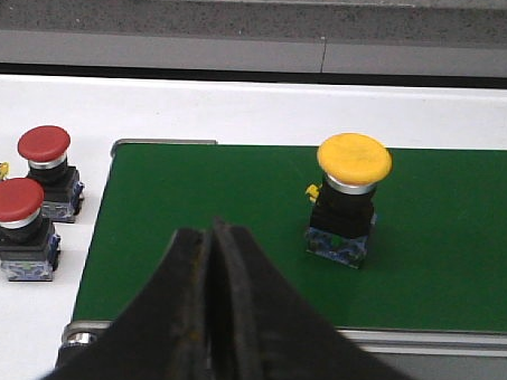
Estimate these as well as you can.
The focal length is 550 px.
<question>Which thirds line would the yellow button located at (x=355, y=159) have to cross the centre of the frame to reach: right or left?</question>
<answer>left</answer>
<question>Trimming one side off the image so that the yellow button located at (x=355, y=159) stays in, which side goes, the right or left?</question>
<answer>left</answer>
